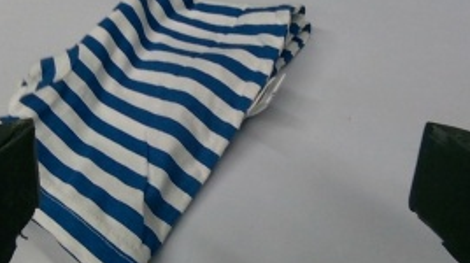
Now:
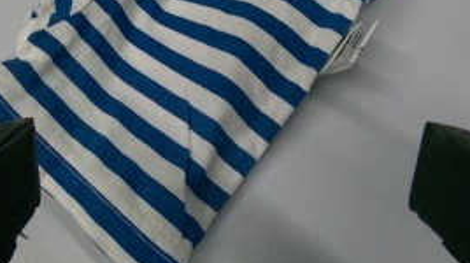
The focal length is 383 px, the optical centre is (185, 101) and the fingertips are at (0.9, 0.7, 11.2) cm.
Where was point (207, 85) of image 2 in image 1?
[162, 128]
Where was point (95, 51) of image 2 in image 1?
[73, 109]
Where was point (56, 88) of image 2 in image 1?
[41, 138]
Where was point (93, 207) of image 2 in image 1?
[70, 224]
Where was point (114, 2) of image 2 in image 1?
[89, 72]
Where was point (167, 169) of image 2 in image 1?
[129, 192]
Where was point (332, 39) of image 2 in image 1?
[254, 89]
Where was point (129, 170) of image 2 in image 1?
[99, 195]
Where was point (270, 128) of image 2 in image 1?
[211, 158]
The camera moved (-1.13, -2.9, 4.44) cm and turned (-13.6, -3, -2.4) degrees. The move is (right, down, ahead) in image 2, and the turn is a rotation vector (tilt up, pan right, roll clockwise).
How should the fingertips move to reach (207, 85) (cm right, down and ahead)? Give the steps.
Same point in image 1: (162, 128)
Lens distortion: small
Without the rotation = (162, 128) rotated by (13.6, 3, 2.4) degrees = (183, 36)
Shift in y = 36 − 85 = -49 px
Pixels from centre = 36 − 101 = -65 px
Depth = (focal length × move down − pixels from centre × move ahead) ÷ shift = (383 × (-2.9) − (-65) × 4.44) ÷ (-49) = (-1110.7 − (-288.6)) ÷ (-49) = -822.1 ÷ (-49) = 16.8 cm
Right of the camera = (x − centre x) × depth ÷ focal length = (207 − 185) × 16.8 ÷ 383 = 1.0 cm
Down from the camera = (y − centre y) × depth ÷ focal length = (85 − 101) × 16.8 ÷ 383 = -0.7 cm
Offset = (right, down, depth) − fingertips = (1.0, -0.7, 16.8) − (0.9, 0.7, 11.2) = (0.1, -1.4, 5.6) cm
Between the fingers? no
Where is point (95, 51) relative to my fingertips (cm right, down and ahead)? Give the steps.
Same point in image 1: (73, 109)
Lens distortion: small
Without the rotation = (73, 109) rotated by (13.6, 3, 2.4) degrees = (94, 13)
Shift in y = 13 − 51 = -38 px
Pixels from centre = 13 − 101 = -88 px
Depth = (focal length × move down − pixels from centre × move ahead) ÷ shift = (383 × (-2.9) − (-88) × 4.44) ÷ (-38) = (-1110.7 − (-390.72)) ÷ (-38) = -719.98 ÷ (-38) = 18.9 cm
Right of the camera = (x − centre x) × depth ÷ focal length = (95 − 185) × 18.9 ÷ 383 = -4.4 cm
Down from the camera = (y − centre y) × depth ÷ focal length = (51 − 101) × 18.9 ÷ 383 = -2.5 cm
Offset = (right, down, depth) − fingertips = (-4.4, -2.5, 18.9) − (0.9, 0.7, 11.2) = (-5.3, -3.2, 7.7) cm
Between the fingers? no
